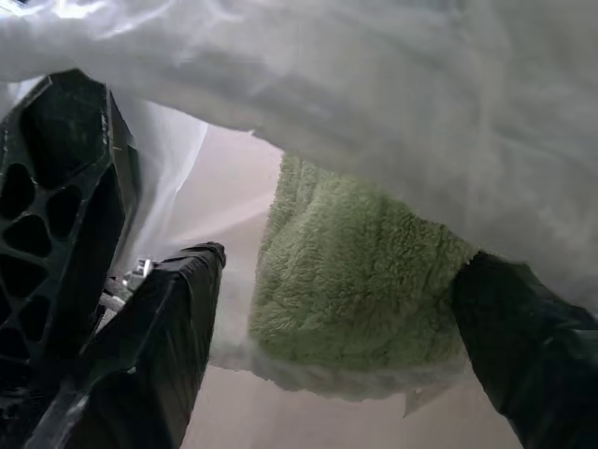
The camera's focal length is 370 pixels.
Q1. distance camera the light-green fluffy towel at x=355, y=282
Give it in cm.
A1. 8.3 centimetres.

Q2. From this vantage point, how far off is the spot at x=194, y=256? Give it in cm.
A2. 8.7 centimetres.

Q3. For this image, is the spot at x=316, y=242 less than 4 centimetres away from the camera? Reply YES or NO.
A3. NO.

